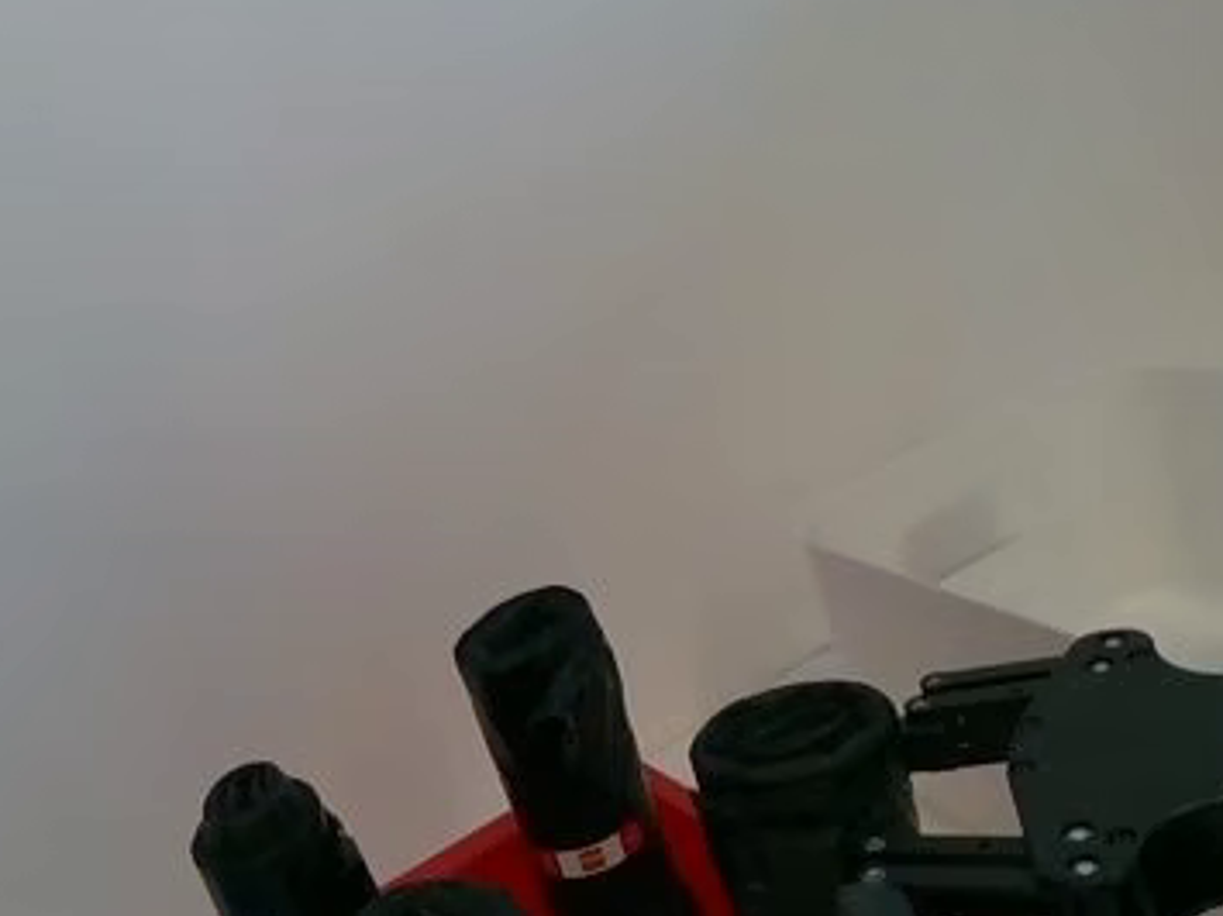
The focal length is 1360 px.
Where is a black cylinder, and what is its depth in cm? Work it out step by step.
Position in the image: (542, 676)
Edge pixels: (532, 846), (648, 802)
Size in the image = √((648 − 532)² + (846 − 802)²) = 124 px
Actual size ≈ 3.9 cm
Depth = focal length × actual size / size in the image = 1360 × 3.9 / 124 = 42.8 cm
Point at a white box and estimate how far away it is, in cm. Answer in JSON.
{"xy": [1107, 504], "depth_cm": 60.8}
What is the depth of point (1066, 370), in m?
0.730
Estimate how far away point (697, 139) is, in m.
0.591
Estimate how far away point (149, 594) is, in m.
0.511
